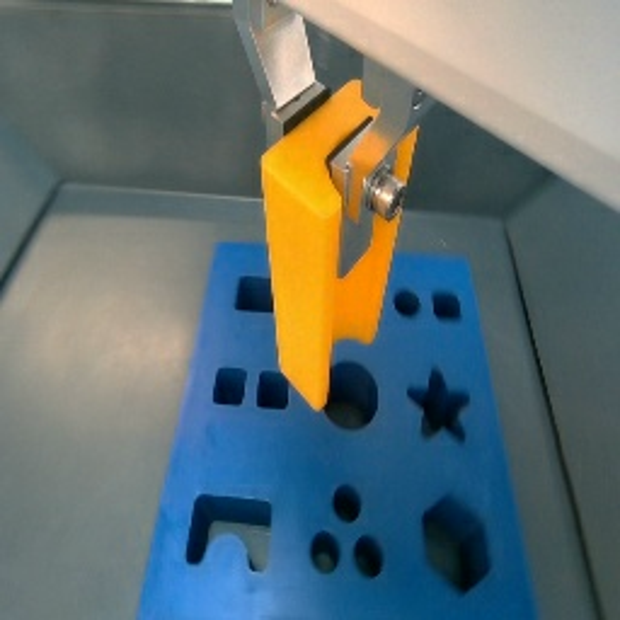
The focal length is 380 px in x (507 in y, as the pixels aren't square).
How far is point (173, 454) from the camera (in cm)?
25.7
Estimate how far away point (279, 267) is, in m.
0.142
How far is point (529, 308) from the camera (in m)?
0.366
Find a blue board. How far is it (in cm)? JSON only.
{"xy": [395, 500], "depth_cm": 24.4}
